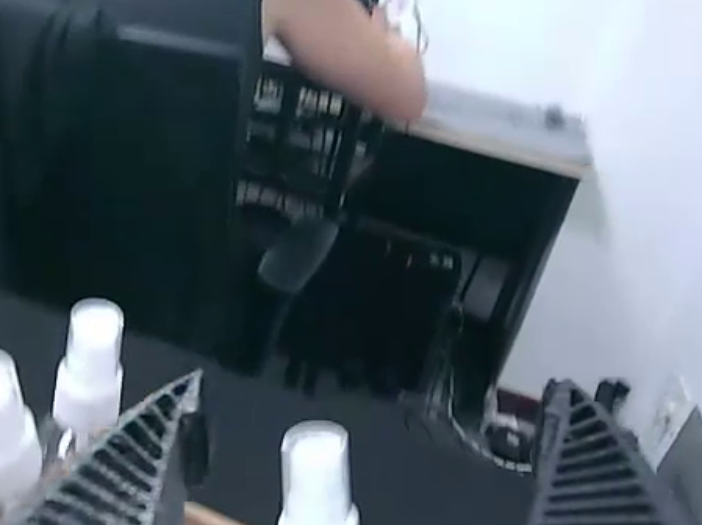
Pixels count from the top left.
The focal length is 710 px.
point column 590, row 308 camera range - 59 in
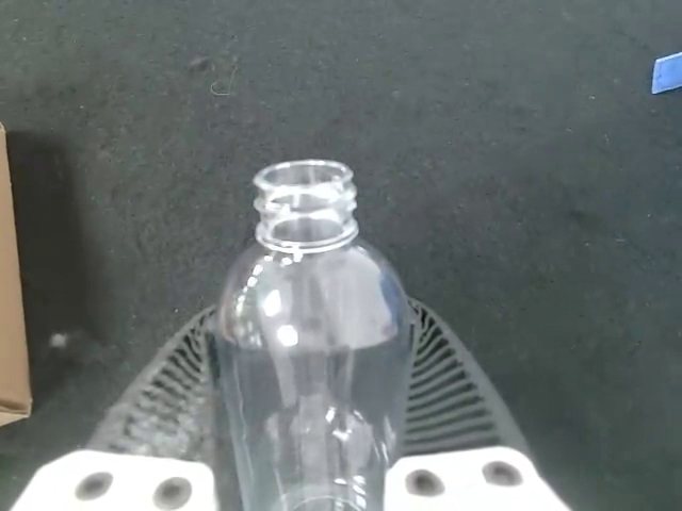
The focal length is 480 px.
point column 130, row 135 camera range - 10 in
